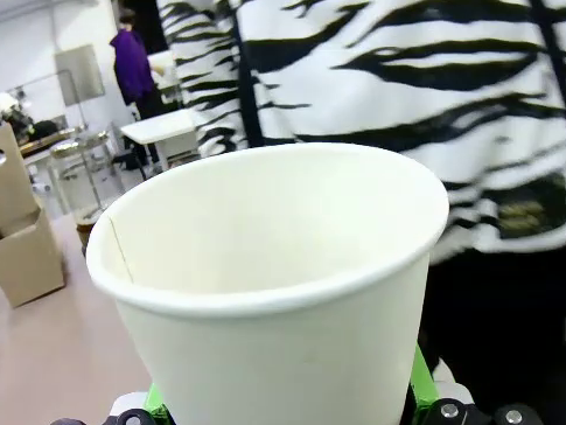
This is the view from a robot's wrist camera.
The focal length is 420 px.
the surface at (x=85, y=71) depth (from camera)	565.8 centimeters
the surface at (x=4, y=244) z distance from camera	45.0 centimeters
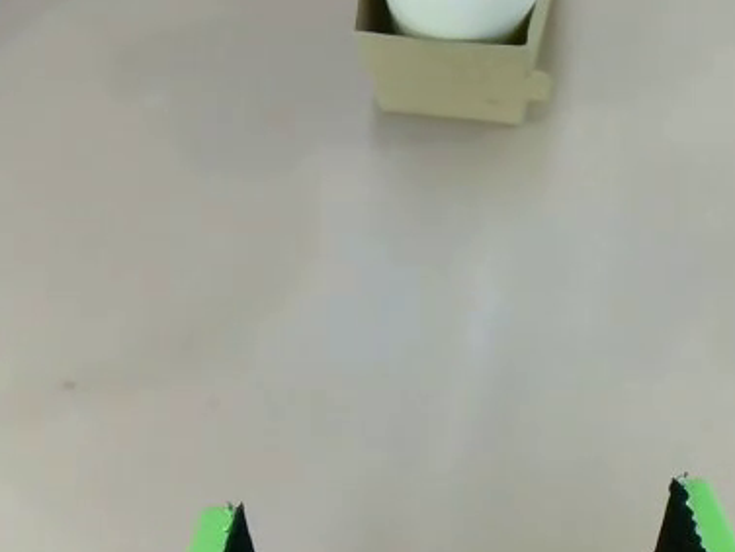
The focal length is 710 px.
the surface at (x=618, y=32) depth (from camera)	39.4 centimeters
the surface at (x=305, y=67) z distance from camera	41.9 centimeters
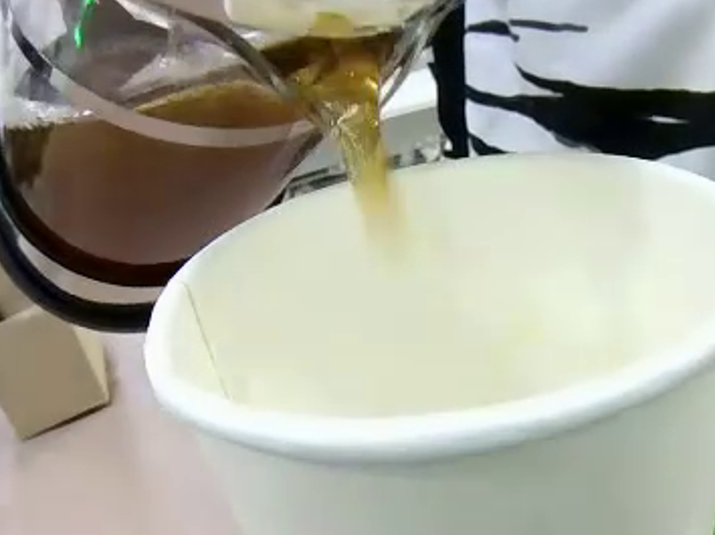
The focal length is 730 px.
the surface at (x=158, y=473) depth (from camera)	44.0 centimeters
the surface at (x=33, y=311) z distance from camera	50.8 centimeters
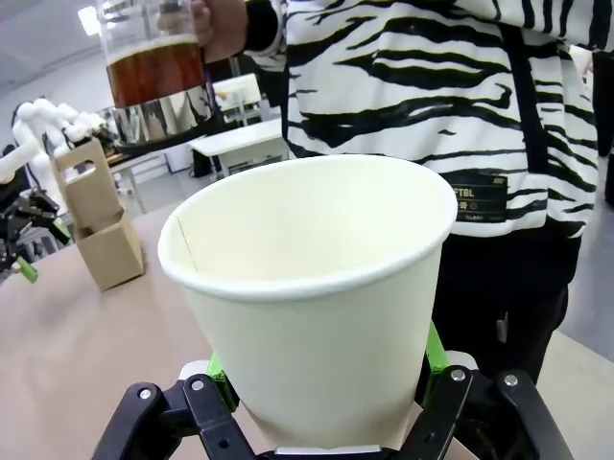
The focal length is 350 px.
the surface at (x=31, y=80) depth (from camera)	426.5 centimeters
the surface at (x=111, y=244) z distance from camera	48.1 centimeters
